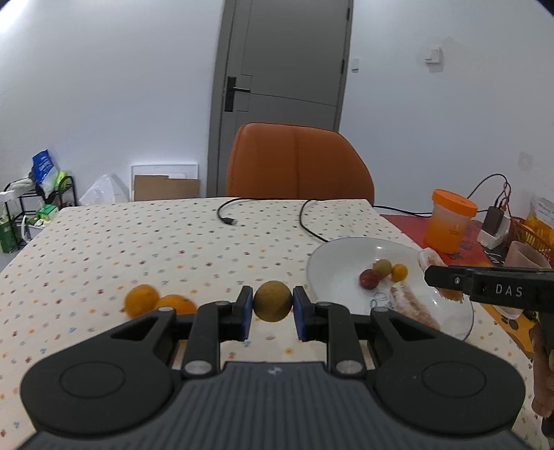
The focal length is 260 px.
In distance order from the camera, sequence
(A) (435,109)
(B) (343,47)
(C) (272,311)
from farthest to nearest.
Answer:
(B) (343,47), (A) (435,109), (C) (272,311)

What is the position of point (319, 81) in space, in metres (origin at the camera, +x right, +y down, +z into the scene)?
(0.304, -1.029, 1.536)

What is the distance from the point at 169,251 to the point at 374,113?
4.630 feet

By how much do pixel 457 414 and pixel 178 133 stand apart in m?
1.743

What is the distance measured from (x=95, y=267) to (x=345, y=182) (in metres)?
0.697

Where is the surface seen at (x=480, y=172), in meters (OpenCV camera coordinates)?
(0.755, -0.216, 0.700)

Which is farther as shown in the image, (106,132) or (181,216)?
(106,132)

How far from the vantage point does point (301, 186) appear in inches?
29.64

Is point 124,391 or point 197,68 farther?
point 197,68

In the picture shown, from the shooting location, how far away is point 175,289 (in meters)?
0.271

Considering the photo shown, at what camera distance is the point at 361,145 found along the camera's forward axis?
1.481 m

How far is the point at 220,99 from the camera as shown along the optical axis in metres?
1.455

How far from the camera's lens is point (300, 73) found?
4.877ft

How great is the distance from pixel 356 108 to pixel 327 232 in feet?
4.575

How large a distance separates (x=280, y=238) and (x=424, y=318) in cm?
24.4

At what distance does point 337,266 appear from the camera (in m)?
0.313

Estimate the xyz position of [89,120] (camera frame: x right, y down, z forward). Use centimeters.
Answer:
(-124.3, -73.8, 127.5)

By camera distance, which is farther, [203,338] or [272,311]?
[272,311]

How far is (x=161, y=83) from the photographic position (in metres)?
1.323

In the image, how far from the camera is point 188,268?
30.8cm

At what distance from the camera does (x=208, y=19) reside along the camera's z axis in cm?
118.6

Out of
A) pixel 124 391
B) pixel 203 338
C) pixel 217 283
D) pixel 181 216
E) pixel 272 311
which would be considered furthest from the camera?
pixel 181 216

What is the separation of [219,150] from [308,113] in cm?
65.9
